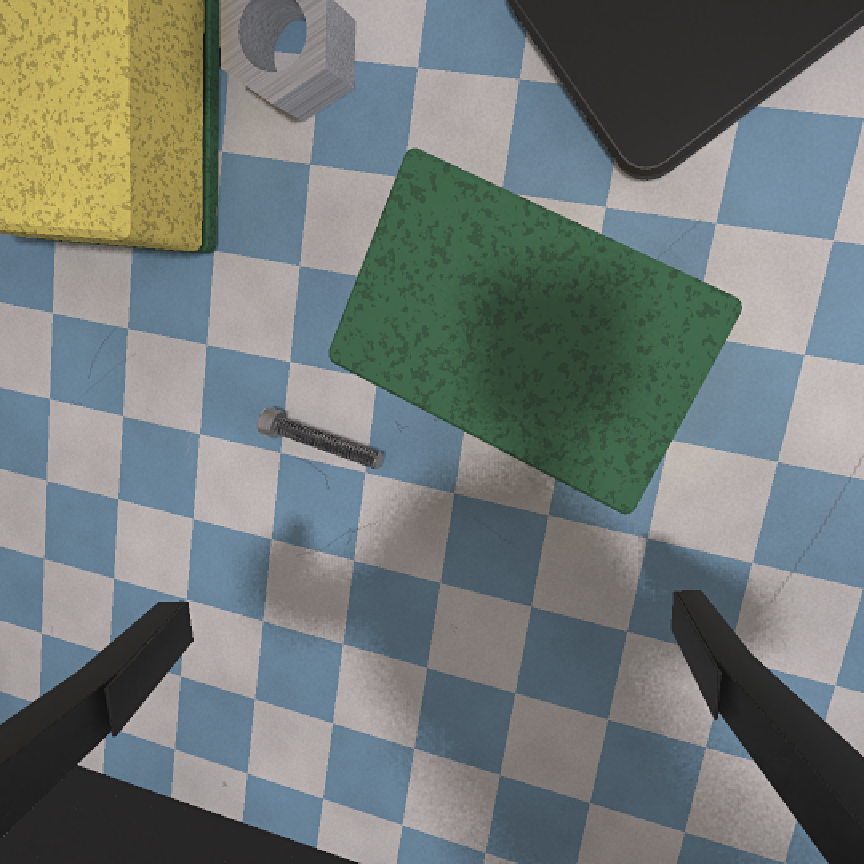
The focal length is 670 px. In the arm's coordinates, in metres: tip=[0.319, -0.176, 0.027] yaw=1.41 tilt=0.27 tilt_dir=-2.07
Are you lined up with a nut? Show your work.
Nut: at (314, 68)
Spot straight below the gripper: (506, 528)
Offset right in the picture ~ -0.049 m
Offset up in the picture ~ 0.131 m
Picture right, in the arm's axes = (cos(yaw), sin(yaw)) = (cos(1.41), sin(1.41)) = (0.160, 0.987)
Picture up, in the arm's axes = (-sin(yaw), cos(yaw)) = (-0.987, 0.160)
Move = offset right * picture right + offset up * picture up = -0.049 * (0.160, 0.987) + 0.131 * (-0.987, 0.160) = (-0.137, -0.027) m
New position = tip + move = (0.319, -0.176) + (-0.137, -0.027) = (0.182, -0.203) m
Length of the move = sqrt((-0.137)**2 + (-0.027)**2) = 0.140 m
Lined up (within 0.02 m)? 0.140 >= 0.02, so no
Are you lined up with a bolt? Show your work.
Bolt: at (316, 439)
Spot straight below the gripper: (506, 528)
Offset right in the picture ~ -0.060 m
Offset up in the picture ~ 0.027 m
Picture right, in the arm's axes = (cos(yaw), sin(yaw)) = (cos(1.41), sin(1.41)) = (0.160, 0.987)
Picture up, in the arm's axes = (-sin(yaw), cos(yaw)) = (-0.987, 0.160)
Move = offset right * picture right + offset up * picture up = -0.060 * (0.160, 0.987) + 0.027 * (-0.987, 0.160) = (-0.036, -0.055) m
New position = tip + move = (0.319, -0.176) + (-0.036, -0.055) = (0.283, -0.231) m
Length of the move = sqrt((-0.036)**2 + (-0.055)**2) = 0.066 m
Lined up (within 0.02 m)? 0.066 >= 0.02, so no
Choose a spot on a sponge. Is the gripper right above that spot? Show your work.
Sponge: at (530, 330)
Spot straight below the gripper: (506, 528)
Offset right in the picture ~ 0.015 m
Offset up in the picture ~ 0.060 m
Picture right, in the arm's axes = (cos(yaw), sin(yaw)) = (cos(1.41), sin(1.41)) = (0.160, 0.987)
Picture up, in the arm's axes = (-sin(yaw), cos(yaw)) = (-0.987, 0.160)
Move = offset right * picture right + offset up * picture up = 0.015 * (0.160, 0.987) + 0.060 * (-0.987, 0.160) = (-0.057, 0.024) m
New position = tip + move = (0.319, -0.176) + (-0.057, 0.024) = (0.262, -0.152) m
Length of the move = sqrt((-0.057)**2 + 0.024**2) = 0.062 m
Lined up (within 0.02 m)? 0.062 >= 0.02, so no
